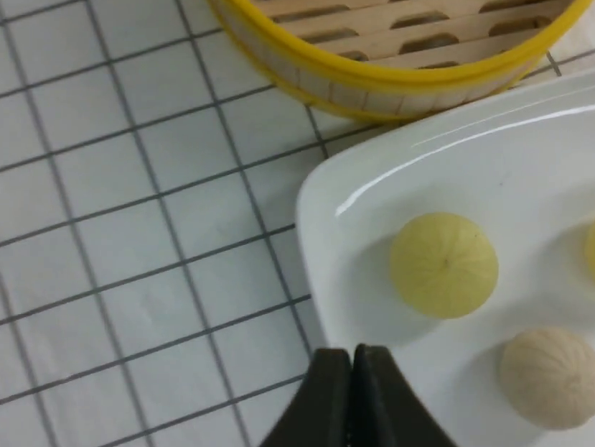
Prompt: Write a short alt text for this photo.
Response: A white dish holding pale, rounded pieces sits on a tiled surface beside a yellow-rimmed basket.

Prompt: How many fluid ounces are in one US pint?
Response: There are 16 US fluid ounces in one US pint.

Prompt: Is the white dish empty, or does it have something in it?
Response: It has things in it

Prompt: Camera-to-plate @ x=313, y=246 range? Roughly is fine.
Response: Close to 37 cm.

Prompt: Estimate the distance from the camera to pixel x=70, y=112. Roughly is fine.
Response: Depth: 39 cm.

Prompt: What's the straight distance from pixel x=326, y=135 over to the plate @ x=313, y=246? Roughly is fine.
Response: Around 7 cm, point to point.

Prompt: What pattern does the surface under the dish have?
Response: It has a grid of white squares separated by dark grey lines.

